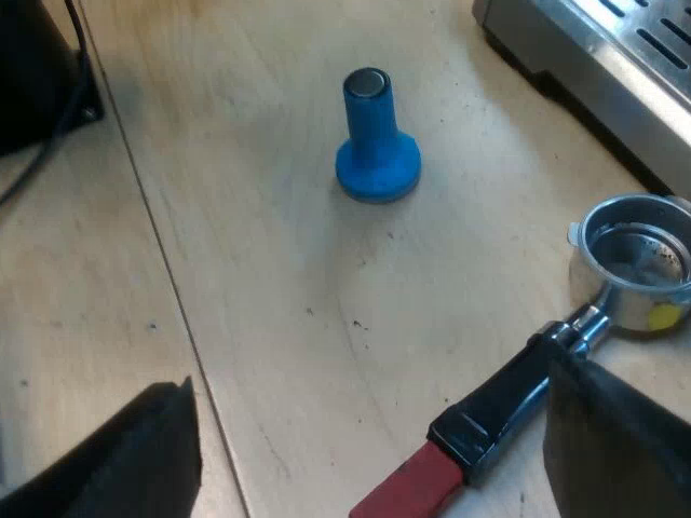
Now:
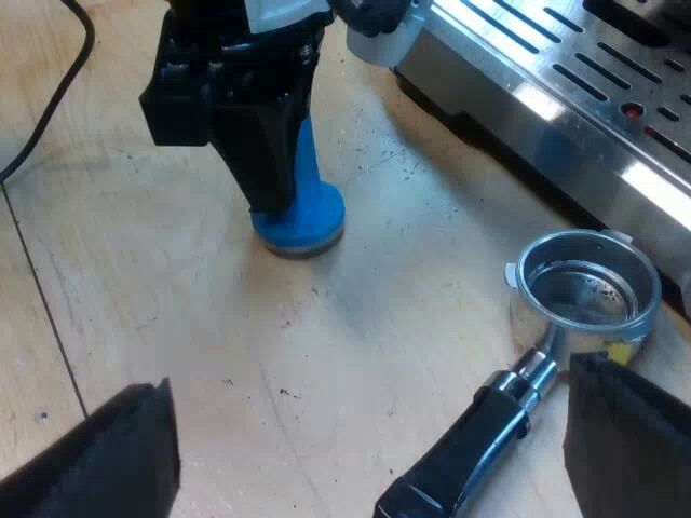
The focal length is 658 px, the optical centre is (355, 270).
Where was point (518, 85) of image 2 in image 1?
[601, 49]
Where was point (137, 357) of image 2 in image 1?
[232, 283]
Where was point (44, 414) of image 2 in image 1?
[154, 326]
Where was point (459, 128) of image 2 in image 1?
[541, 85]
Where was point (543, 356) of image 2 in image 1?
[596, 311]
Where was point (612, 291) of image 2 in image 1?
[671, 255]
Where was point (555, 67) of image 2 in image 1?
[639, 32]
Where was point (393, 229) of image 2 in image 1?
[467, 182]
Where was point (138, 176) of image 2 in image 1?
[237, 119]
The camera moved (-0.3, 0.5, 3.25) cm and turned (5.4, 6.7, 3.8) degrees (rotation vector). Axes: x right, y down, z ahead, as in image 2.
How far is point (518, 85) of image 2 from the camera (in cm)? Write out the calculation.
Match in image 1: (601, 49)
Lens distortion: small
Corrected for the turn = (601, 49) rotated by (-5.4, -6.7, -3.8) degrees = (499, 110)
Parallax in y = 110 - 85 = 25 px
Pixels from centre = 110 - 270 = -160 px
Depth = (focal length * move down - pixels from centre * move ahead) / parallax = (658 * 0.5 - (-160) * 3.25) / 25 = (329 - (-520)) / 25 = 849 / 25 = 34.0 cm
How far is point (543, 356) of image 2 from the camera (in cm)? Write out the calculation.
Match in image 1: (596, 311)
Lens distortion: small
Corrected for the turn = (596, 311) rotated by (-5.4, -6.7, -3.8) degrees = (518, 358)
Parallax in x = 518 - 543 = -25 px
Pixels from centre = 518 - 355 = 163 px
Depth = (focal length * move right - pixels from centre * move ahead) / parallax = (658 * (-0.3) - 163 * 3.25) / (-25) = (-197.4 - 529.75) / (-25) = -727.15 / (-25) = 29.1 cm
